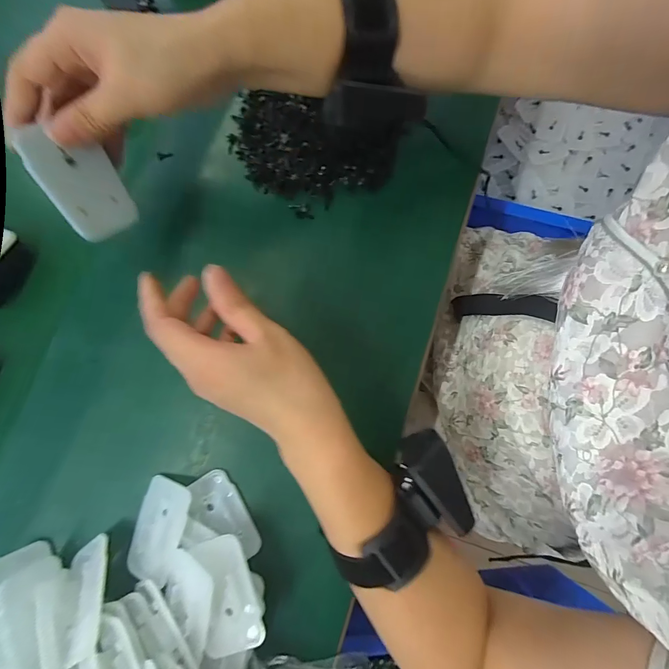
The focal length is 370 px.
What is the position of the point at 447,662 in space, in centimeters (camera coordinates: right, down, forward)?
(6.5, 18.8, 21.1)

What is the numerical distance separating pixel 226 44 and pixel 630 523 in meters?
0.328

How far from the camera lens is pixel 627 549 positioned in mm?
168

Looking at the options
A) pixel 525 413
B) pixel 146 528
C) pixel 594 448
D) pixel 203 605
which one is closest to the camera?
pixel 594 448

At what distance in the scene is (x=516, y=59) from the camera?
9.31 inches

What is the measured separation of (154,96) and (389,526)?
0.283m

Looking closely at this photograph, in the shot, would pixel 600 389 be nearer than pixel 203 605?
Yes

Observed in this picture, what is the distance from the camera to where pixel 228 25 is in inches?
8.11

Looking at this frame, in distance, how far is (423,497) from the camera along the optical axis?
229 mm

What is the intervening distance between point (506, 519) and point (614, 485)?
0.745 ft

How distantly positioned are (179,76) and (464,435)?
365mm

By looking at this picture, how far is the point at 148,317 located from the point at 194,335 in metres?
0.029

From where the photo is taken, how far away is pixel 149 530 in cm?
27.5

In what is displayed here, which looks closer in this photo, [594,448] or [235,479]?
[594,448]

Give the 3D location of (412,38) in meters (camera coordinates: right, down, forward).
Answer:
(0.052, -0.194, 0.236)

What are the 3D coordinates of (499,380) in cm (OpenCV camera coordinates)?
(15.2, 4.2, 33.1)

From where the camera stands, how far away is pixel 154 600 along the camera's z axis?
10.17 inches

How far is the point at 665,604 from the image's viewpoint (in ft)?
0.477

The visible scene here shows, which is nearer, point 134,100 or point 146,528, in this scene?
point 134,100

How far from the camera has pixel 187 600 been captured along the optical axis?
0.251 metres

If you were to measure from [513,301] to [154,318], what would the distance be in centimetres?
30.1

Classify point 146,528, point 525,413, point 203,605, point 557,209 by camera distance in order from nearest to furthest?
point 203,605 → point 146,528 → point 525,413 → point 557,209

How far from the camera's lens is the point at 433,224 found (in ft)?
1.400
